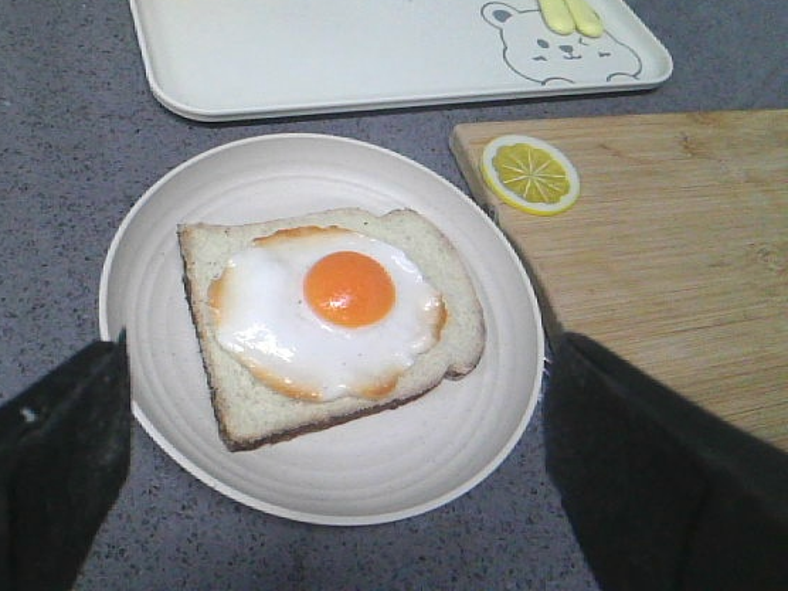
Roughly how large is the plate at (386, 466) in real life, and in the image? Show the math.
Actual span ≈ 19.5 cm
Edge pixels: (106, 257), (535, 400)
Span in the image = √((535 − 106)² + (400 − 257)²) = 452 px
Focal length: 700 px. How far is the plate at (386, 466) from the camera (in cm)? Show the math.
Distance = focal length × actual span ÷ span in the image = 700 × 19.5 ÷ 452 = 30.2 cm
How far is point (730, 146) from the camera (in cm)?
47.6
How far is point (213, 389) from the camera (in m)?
0.288
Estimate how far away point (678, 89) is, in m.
0.540
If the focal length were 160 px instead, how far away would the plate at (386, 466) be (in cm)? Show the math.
Distance = focal length × actual span ÷ span in the image = 160 × 19.5 ÷ 452 = 6.9 cm
